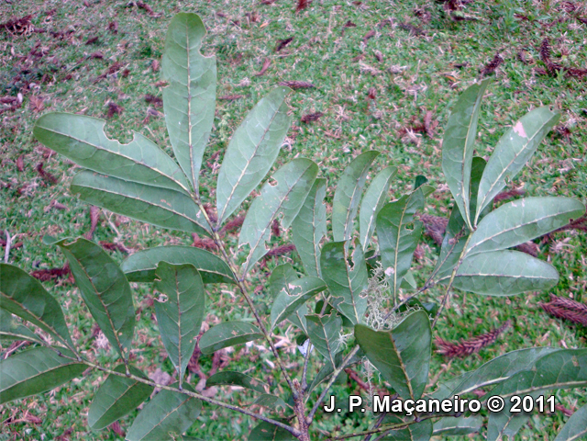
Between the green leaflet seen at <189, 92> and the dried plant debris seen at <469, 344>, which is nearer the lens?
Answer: The green leaflet
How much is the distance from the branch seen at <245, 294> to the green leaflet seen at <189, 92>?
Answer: 12.0 centimetres
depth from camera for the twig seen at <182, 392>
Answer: 27.4 centimetres
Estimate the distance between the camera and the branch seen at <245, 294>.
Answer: 29.0 centimetres
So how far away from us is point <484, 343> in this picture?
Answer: 45.8 centimetres
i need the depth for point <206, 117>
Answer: 27.5 centimetres
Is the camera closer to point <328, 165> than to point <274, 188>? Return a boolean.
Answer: False
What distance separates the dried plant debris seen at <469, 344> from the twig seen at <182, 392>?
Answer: 29.0 centimetres
